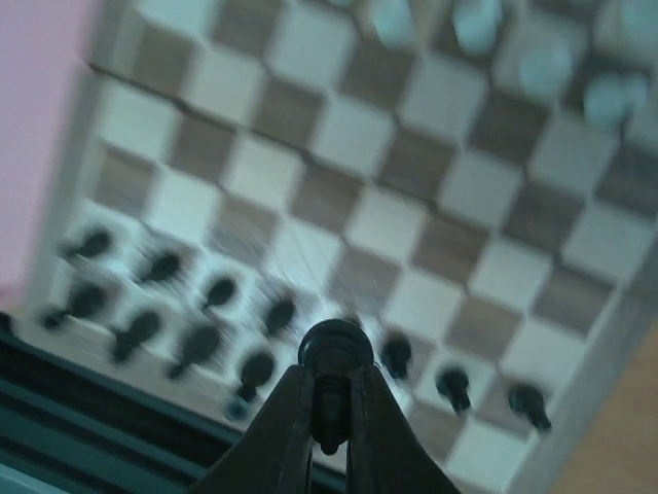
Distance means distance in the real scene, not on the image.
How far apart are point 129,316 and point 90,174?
0.072 meters

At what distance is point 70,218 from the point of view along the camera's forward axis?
0.641ft

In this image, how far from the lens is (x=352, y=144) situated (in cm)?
17.9

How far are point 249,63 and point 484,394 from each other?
0.625ft

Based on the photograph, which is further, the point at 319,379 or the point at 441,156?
the point at 441,156

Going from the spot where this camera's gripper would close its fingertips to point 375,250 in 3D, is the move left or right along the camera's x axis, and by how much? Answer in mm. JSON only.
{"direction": "right", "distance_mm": 20}

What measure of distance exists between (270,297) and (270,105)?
8.9 centimetres

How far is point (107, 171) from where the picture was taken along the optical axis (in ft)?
0.623

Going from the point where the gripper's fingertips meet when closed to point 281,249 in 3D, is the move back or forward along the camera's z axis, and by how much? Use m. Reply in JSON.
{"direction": "forward", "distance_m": 0.095}

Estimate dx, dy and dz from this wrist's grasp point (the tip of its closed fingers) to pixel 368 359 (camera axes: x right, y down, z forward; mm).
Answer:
(9, -5, 6)

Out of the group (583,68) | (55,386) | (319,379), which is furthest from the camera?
(55,386)

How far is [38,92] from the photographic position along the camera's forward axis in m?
0.206

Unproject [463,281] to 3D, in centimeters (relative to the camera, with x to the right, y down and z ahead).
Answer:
(6.2, 1.6, 18.7)

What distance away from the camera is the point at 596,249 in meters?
0.180

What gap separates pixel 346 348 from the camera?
0.099 metres

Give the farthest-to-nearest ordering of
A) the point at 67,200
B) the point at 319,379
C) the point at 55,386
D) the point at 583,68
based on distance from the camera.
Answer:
the point at 55,386, the point at 67,200, the point at 583,68, the point at 319,379

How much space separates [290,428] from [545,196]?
0.161 metres

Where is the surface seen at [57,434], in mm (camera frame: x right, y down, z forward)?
(-170, 118, 249)

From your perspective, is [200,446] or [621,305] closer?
[621,305]

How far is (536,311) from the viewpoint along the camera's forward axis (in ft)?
0.613

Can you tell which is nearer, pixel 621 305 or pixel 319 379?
pixel 319 379

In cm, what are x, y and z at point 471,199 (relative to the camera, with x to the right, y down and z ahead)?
(6.3, -2.1, 18.0)

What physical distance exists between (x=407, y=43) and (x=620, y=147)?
0.334 feet

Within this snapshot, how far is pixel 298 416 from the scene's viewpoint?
0.068m

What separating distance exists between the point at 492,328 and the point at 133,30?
0.214m

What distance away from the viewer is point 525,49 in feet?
0.548

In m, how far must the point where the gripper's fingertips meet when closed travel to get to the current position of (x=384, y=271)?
0.099
